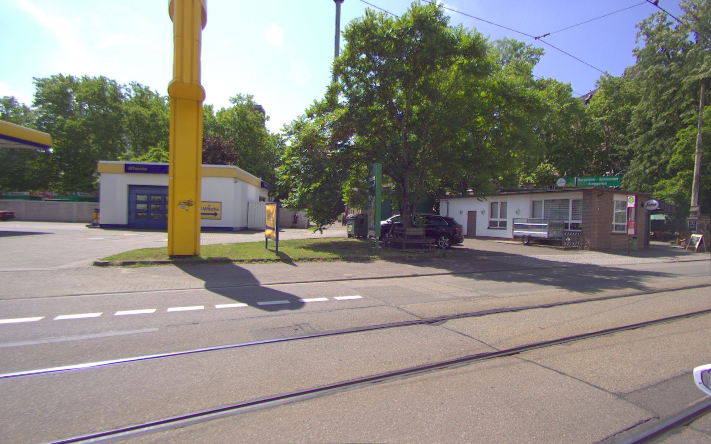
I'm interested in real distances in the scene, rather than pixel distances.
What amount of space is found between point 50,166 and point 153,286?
174 feet

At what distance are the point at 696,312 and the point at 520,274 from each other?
4189mm

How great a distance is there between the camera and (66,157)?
4671 cm

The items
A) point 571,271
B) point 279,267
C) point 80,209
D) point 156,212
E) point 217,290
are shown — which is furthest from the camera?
point 80,209

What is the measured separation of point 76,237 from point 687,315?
20806 mm

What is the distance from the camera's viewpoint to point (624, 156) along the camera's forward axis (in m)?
47.0

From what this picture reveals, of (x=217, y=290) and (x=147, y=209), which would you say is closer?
(x=217, y=290)

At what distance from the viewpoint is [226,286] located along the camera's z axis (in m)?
7.73

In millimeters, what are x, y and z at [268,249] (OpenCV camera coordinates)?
(-3083, 805, 12529)

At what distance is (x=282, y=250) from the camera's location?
486 inches

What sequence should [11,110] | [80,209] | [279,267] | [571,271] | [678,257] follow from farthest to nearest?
[11,110], [80,209], [678,257], [571,271], [279,267]

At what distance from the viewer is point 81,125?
4450cm

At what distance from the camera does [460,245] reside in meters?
18.9

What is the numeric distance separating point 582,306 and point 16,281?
1127cm

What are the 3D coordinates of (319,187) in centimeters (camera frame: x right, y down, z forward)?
(-150, -140, 1424)

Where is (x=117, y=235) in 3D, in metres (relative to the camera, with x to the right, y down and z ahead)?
(-11.94, 0.52, 18.12)

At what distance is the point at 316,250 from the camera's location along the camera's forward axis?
12.7 meters

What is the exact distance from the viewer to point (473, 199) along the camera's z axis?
28.3 meters

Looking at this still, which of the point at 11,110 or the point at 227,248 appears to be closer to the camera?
the point at 227,248

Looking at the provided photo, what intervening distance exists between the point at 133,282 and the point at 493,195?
79.1ft

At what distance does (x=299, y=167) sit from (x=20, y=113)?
179 feet

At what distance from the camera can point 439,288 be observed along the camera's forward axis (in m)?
7.91
